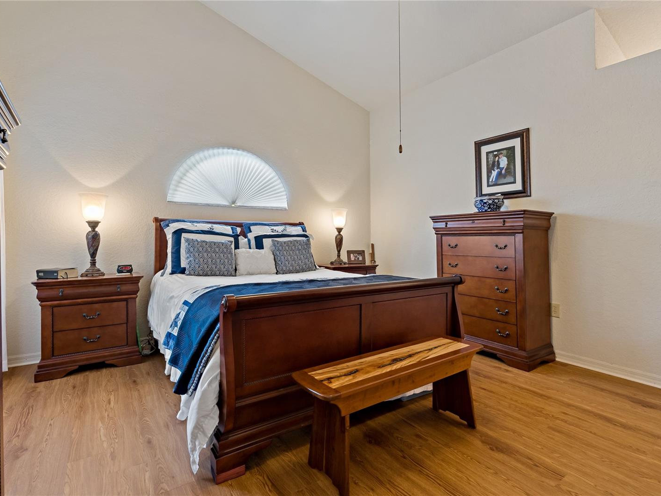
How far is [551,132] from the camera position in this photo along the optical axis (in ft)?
9.34

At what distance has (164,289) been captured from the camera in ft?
8.24

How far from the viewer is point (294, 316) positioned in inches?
62.9

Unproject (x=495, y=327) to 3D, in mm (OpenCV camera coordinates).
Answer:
(1353, 652, 2799)

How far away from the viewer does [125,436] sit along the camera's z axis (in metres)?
1.72

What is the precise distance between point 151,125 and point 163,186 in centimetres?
57

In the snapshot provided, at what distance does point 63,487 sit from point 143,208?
2.37 meters

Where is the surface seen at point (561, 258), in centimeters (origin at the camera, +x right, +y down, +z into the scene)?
(189, 8, 281)

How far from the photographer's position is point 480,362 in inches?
110

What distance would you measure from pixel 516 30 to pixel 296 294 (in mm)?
3035

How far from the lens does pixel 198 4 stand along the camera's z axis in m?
3.46

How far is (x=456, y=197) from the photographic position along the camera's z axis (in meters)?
3.61

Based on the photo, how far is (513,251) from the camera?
8.68 feet

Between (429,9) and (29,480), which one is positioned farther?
(429,9)

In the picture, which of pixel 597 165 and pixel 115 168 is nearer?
pixel 597 165

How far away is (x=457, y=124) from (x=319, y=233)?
198 cm

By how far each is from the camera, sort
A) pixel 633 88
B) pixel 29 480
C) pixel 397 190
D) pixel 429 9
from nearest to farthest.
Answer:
pixel 29 480
pixel 633 88
pixel 429 9
pixel 397 190

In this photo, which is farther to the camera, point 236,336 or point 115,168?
point 115,168

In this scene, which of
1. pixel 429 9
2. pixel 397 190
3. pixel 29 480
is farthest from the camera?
pixel 397 190

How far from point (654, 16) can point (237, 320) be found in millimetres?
3494

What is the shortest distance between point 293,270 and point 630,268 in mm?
2569

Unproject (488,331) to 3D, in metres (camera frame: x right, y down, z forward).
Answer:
(1.32, 0.70, 2.86)

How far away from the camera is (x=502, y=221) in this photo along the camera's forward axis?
106 inches
